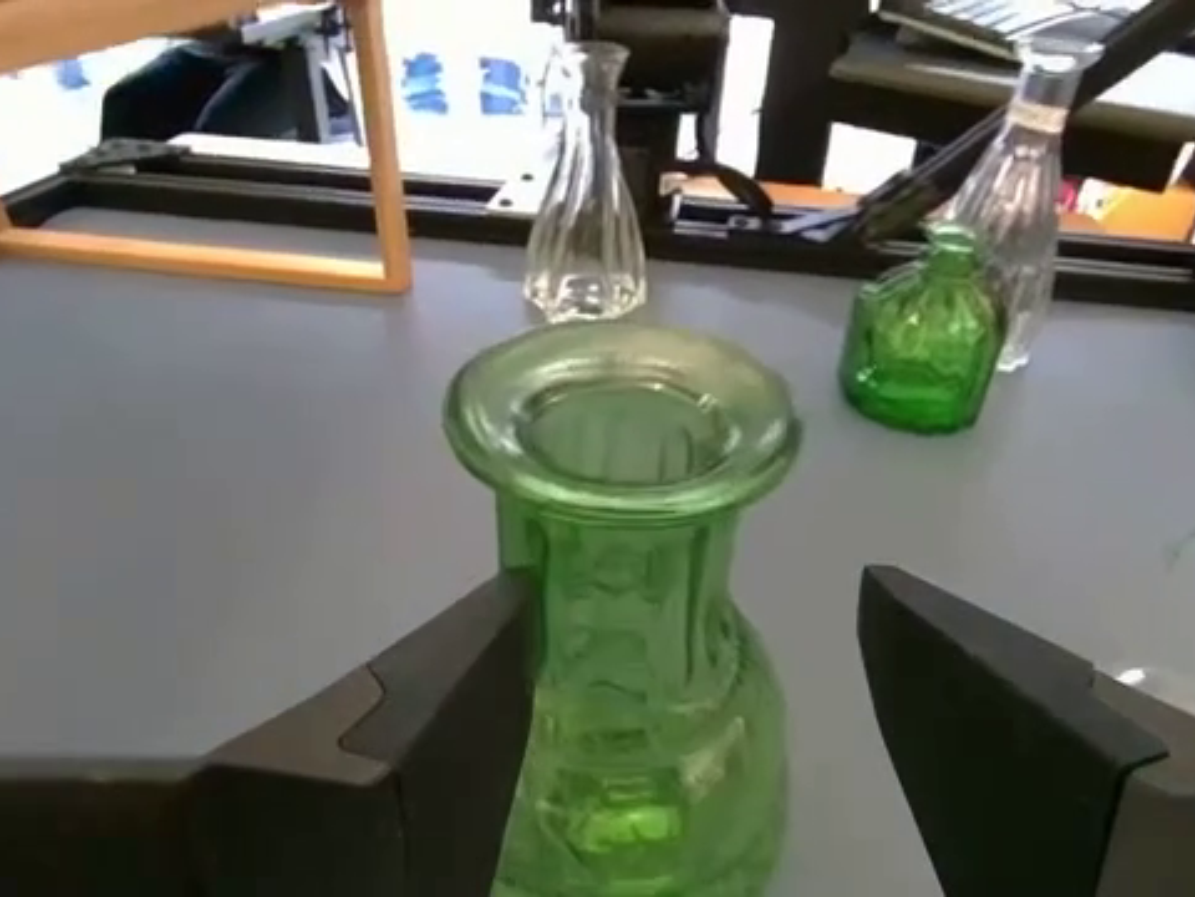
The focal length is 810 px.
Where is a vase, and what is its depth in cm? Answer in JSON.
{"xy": [922, 345], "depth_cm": 33.6}
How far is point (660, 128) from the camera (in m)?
0.46
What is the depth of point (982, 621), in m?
0.09
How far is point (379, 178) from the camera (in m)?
0.41
